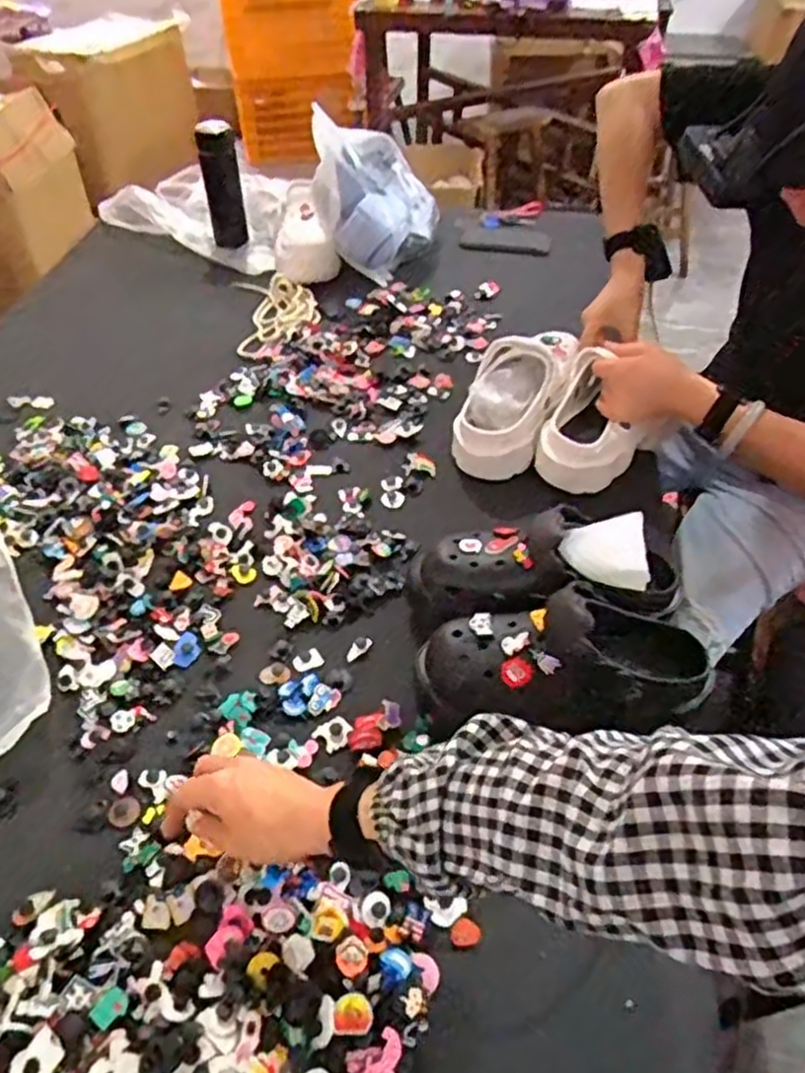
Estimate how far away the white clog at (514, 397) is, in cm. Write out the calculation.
Endpoints: (547, 332), (479, 480)
Real size ≈ 19.9 cm
Size in pixels = √((547 - 479)² + (480 - 332)²) = 163 px
Focal length ≈ 740 px
Depth = focal length × real size / size in pixels = 740 × 19.9 / 163 = 90.3 cm
